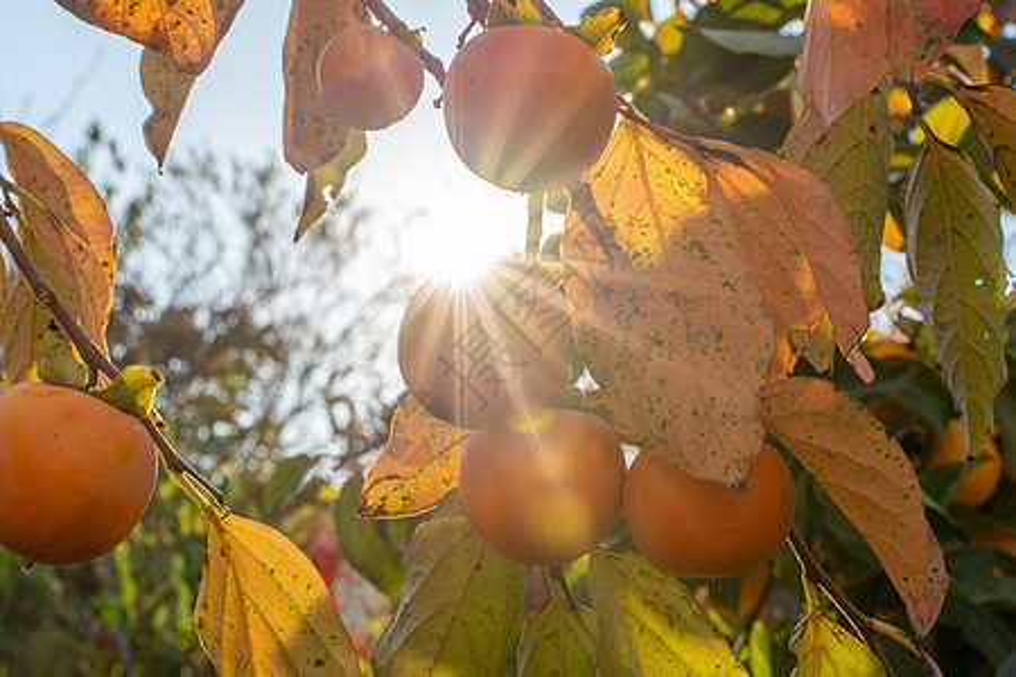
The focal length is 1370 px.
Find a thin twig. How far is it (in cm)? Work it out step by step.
Position in the image: (533, 226)
Opposite edges: (531, 262), (538, 192)
Apparent size = sqrt((538 - 531)**2 + (262 - 192)**2) = 70 px
Real size ~ 2.9 cm
Depth = focal length * real size / apparent size = 1370 * 2.9 / 70 = 56.8 cm
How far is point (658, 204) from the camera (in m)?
0.534
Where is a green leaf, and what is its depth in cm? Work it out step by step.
Position in the image: (958, 278)
Opposite edges: (933, 136), (983, 445)
Apparent size = sqrt((983 - 933)**2 + (445 - 136)**2) = 313 px
Real size ~ 15.3 cm
Depth = focal length * real size / apparent size = 1370 * 15.3 / 313 = 67.0 cm
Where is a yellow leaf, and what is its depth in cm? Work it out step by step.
Position in the image: (667, 303)
Opposite edges: (622, 122), (716, 479)
Apparent size = sqrt((716 - 622)**2 + (479 - 122)**2) = 369 px
Real size ~ 13.6 cm
Depth = focal length * real size / apparent size = 1370 * 13.6 / 369 = 50.5 cm
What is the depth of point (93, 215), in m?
0.684
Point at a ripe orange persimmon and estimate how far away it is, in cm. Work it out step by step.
Position in the image: (707, 515)
Opposite edges: (626, 515), (793, 515)
Apparent size = 793 - 626 = 167 px
Real size ~ 6.5 cm
Depth = focal length * real size / apparent size = 1370 * 6.5 / 167 = 53.3 cm
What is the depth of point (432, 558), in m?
0.606
